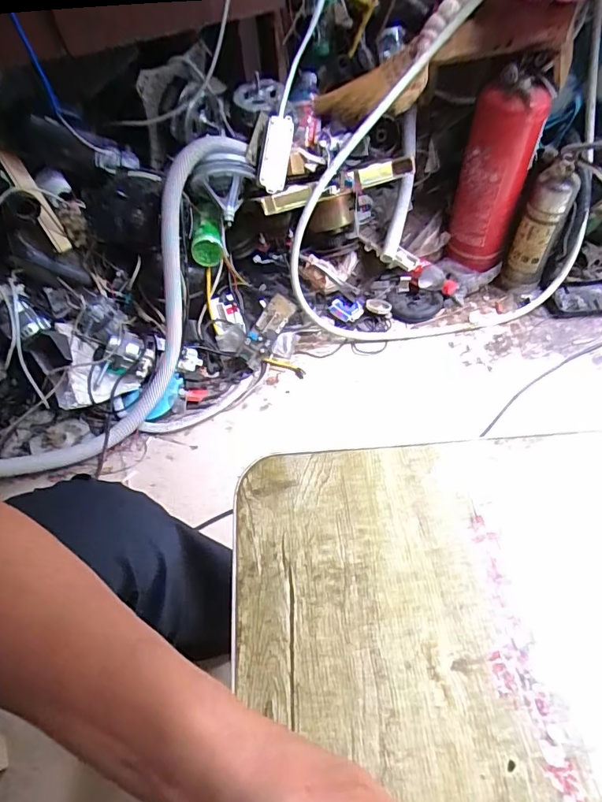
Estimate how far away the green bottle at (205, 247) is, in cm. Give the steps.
Edges: (206, 220), (206, 268)
Real span ≈ 10.3 cm
Apparent span = 268 − 220 = 48 px
Focal length ≈ 480 px
Distance = focal length × real span ÷ apparent span = 480 × 10.3 ÷ 48 = 103.0 cm
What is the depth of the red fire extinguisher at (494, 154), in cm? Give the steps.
Edges: (525, 70), (459, 264)
Real span ≈ 46.3 cm
Apparent span = √((525 − 459)² + (264 − 70)²) = 205 px
Distance = focal length × real span ÷ apparent span = 480 × 46.3 ÷ 205 = 108.4 cm
